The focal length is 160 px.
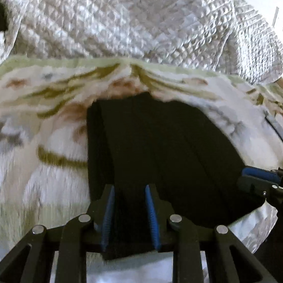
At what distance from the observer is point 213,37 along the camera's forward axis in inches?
18.44

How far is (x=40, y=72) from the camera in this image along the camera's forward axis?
0.966 ft

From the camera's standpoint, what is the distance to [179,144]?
0.19m

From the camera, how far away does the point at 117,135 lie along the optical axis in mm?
180

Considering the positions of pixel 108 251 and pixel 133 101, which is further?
pixel 133 101

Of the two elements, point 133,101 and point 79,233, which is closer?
point 79,233

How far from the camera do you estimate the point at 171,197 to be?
0.14 metres

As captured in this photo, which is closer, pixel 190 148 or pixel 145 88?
pixel 190 148

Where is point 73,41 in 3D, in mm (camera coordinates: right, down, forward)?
(-202, -313, 375)

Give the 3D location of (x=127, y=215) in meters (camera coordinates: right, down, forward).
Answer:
(-0.011, 0.062, 0.119)

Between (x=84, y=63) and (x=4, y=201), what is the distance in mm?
394

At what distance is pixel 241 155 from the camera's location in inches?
9.34

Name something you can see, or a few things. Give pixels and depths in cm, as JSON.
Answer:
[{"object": "quilted bedspread", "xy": [131, 19], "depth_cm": 39.4}, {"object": "floral blanket", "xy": [4, 150], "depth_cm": 13.8}, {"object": "black pants", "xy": [163, 150], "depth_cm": 17.9}]

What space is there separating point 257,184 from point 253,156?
149mm

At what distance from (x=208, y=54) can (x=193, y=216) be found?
640 millimetres

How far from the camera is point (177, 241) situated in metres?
0.06

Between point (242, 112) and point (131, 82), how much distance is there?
31.8 cm

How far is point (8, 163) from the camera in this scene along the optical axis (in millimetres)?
130
